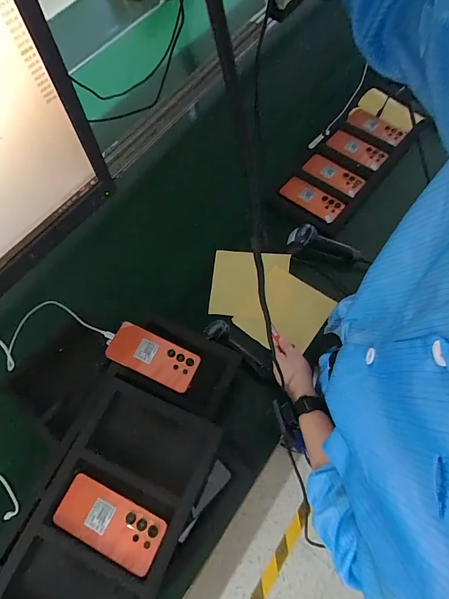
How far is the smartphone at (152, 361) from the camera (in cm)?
66.4
